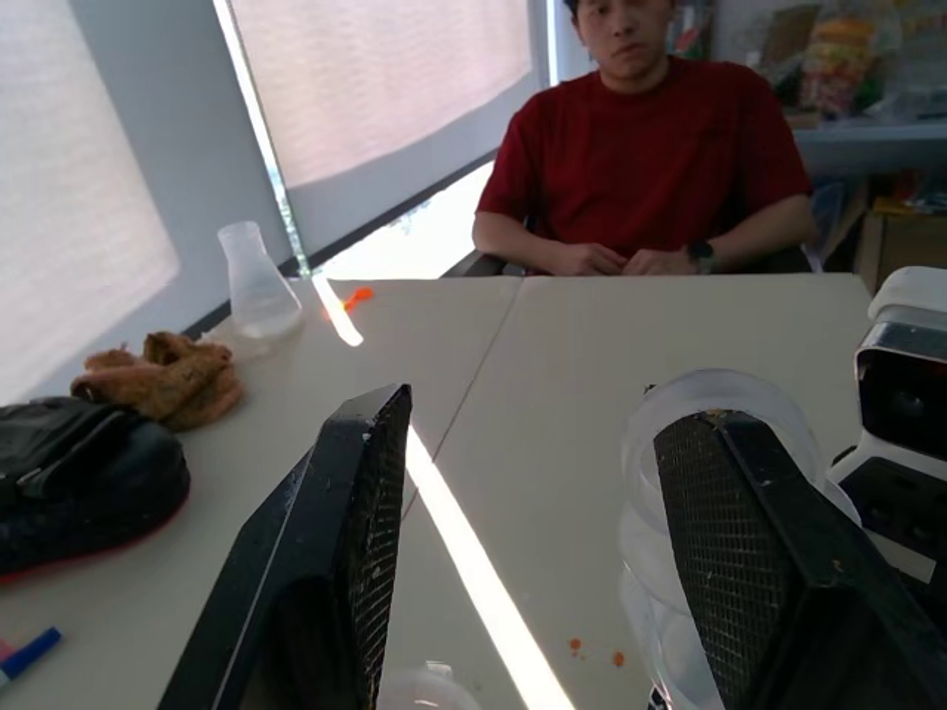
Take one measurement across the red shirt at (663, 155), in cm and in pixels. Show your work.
True size ~ 55.4 cm
Opposite edges: (488, 186), (791, 134)
Apparent size = sqrt((791 - 488)**2 + (186 - 134)**2) = 307 px
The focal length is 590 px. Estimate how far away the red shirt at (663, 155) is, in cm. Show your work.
Depth = focal length * true size / apparent size = 590 * 55.4 / 307 = 106.5 cm
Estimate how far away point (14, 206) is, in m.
0.72
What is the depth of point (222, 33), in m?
0.96
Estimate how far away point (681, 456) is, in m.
0.10
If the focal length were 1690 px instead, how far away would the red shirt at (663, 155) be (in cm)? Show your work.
Depth = focal length * true size / apparent size = 1690 * 55.4 / 307 = 305.0 cm
